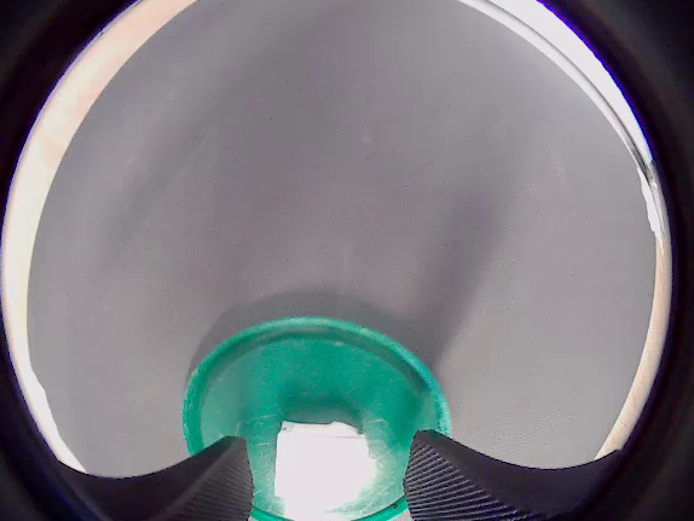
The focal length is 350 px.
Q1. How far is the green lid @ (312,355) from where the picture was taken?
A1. 9.4 centimetres

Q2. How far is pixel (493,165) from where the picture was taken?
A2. 10.4 centimetres

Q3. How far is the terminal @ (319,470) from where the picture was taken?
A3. 9.0 centimetres

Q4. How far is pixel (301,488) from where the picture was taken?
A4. 8.8 centimetres

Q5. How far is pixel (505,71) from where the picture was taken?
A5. 11.0 centimetres

